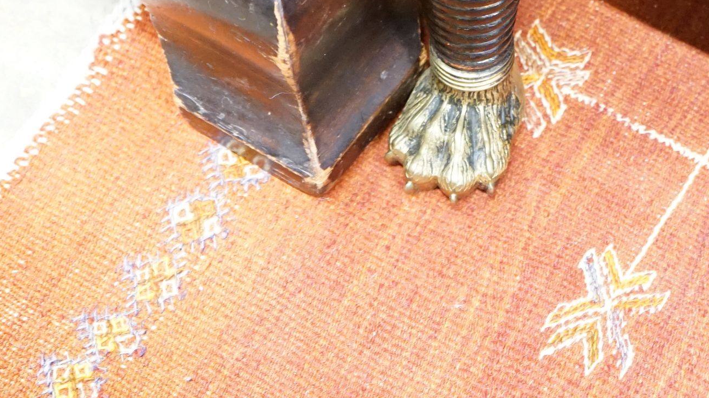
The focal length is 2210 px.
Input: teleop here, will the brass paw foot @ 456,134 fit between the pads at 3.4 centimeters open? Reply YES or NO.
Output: NO
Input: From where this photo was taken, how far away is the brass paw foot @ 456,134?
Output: about 90.3 centimeters
